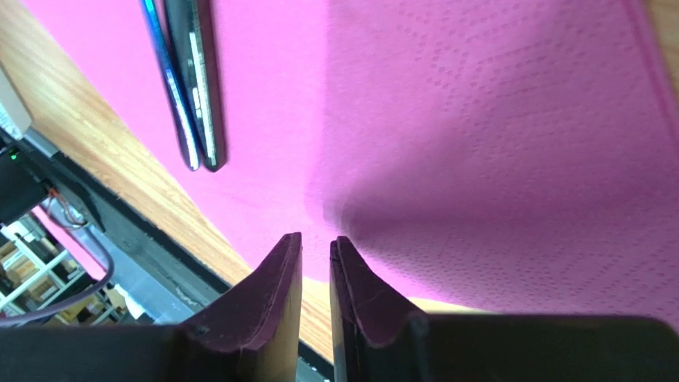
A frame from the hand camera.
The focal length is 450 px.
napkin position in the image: (482, 100)
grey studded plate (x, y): No grey studded plate in view.
